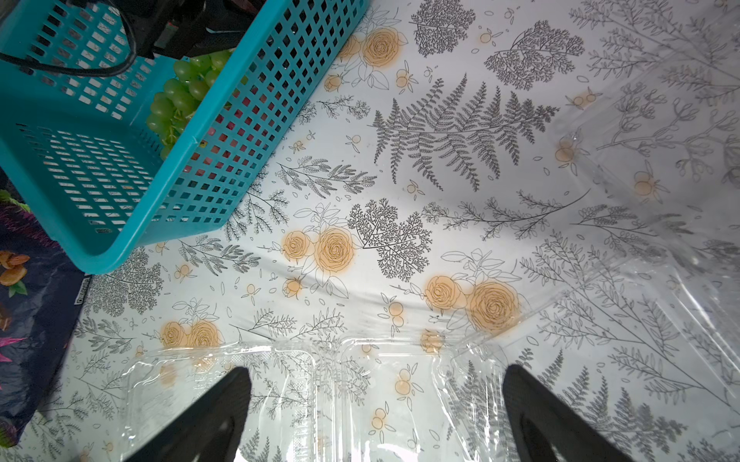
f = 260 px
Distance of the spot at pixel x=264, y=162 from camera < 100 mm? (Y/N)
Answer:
N.
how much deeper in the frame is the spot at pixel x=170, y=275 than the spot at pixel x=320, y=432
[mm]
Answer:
Approximately 61 mm.
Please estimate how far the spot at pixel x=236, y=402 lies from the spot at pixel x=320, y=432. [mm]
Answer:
Approximately 187 mm.
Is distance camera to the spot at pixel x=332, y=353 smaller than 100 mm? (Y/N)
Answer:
N.
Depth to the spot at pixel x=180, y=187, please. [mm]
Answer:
Approximately 197 mm.
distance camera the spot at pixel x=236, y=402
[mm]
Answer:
Approximately 88 mm.
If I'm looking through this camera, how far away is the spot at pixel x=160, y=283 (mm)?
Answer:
Approximately 298 mm.
